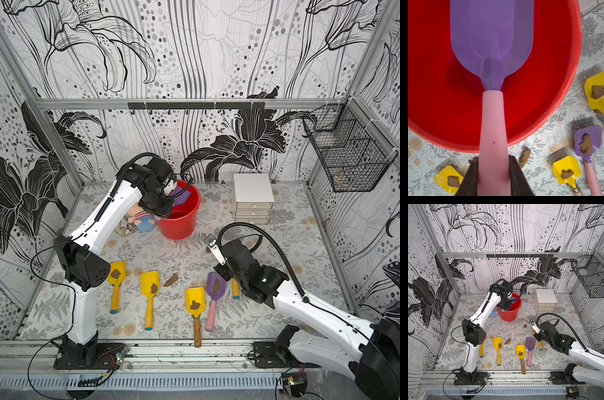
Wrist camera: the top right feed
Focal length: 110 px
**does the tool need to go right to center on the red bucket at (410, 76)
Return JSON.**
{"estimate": false}

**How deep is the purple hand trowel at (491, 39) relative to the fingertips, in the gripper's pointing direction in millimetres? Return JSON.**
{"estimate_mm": 54}

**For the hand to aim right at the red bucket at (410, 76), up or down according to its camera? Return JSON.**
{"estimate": "up"}

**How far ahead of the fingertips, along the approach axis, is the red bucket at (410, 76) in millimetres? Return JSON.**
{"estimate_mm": 74}

